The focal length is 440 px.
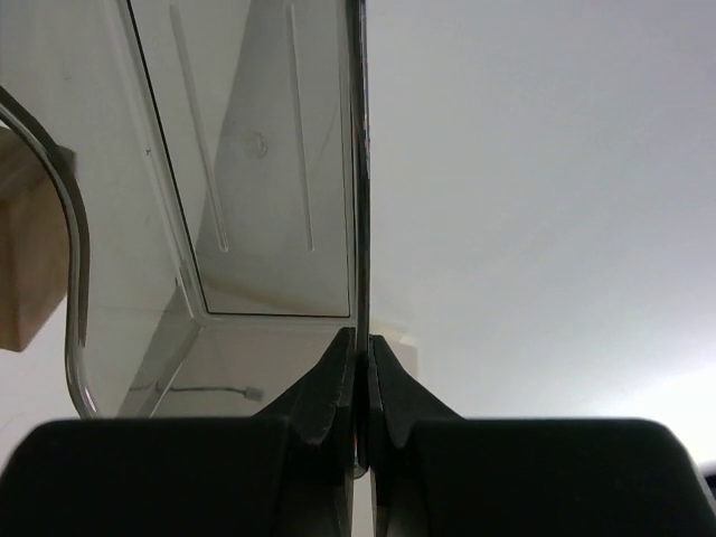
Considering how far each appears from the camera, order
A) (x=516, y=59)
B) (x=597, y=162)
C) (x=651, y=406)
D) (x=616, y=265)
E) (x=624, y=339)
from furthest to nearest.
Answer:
1. (x=651, y=406)
2. (x=624, y=339)
3. (x=616, y=265)
4. (x=597, y=162)
5. (x=516, y=59)

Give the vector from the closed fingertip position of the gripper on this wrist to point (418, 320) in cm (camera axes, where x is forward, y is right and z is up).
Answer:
(85.2, 12.2, -8.4)

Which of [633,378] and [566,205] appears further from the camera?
[633,378]

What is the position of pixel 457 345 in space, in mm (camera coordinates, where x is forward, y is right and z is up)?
(1041, 214, -168)

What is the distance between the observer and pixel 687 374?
1008 mm

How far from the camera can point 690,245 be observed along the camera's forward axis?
2.505ft

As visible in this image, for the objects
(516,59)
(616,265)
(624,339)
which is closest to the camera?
(516,59)

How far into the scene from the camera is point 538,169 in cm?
69.0

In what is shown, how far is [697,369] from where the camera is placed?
0.990 meters

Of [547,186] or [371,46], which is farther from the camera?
[547,186]

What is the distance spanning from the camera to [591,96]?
0.602m

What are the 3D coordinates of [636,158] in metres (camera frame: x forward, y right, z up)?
(0.657, 0.407, 0.174)

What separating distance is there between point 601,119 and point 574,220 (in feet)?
0.599

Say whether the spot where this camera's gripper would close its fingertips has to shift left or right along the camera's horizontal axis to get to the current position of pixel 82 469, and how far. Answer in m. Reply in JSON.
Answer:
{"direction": "left", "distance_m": 0.018}

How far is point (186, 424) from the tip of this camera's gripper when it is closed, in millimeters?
116

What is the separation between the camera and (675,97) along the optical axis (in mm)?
591

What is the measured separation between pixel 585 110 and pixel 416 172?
25.9 centimetres

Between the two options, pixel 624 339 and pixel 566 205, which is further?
pixel 624 339

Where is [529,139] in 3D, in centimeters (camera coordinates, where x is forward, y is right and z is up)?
(65.7, 24.5, 20.2)

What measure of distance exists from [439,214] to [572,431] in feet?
2.501

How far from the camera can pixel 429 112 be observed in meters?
0.645

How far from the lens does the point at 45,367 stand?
0.250 m

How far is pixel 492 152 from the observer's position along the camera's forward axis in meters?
0.680

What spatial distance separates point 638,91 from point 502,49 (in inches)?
7.71

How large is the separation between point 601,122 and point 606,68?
7.7 centimetres

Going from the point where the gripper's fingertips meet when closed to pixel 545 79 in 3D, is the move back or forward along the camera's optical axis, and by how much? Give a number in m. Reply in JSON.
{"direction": "forward", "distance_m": 0.444}

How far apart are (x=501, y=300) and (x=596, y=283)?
7.16 inches
